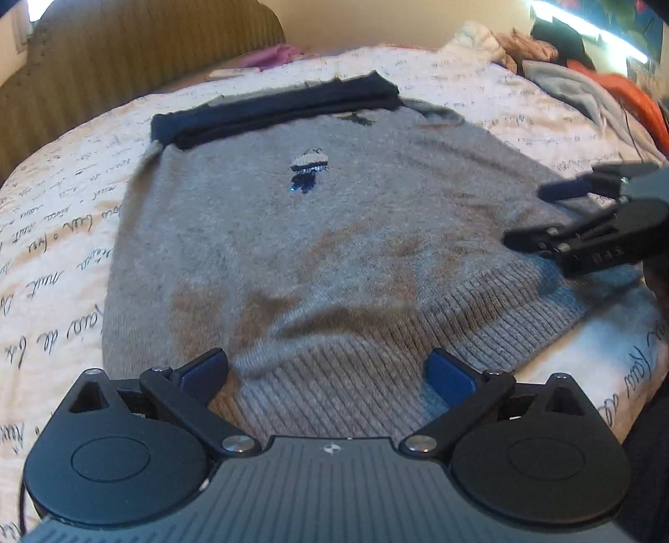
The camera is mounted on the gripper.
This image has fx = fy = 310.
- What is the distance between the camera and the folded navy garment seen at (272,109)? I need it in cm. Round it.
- Looks like 36 cm.
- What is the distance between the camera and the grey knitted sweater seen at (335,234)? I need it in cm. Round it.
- Looks like 19 cm.
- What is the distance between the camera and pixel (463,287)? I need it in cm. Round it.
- Looks like 16 cm.
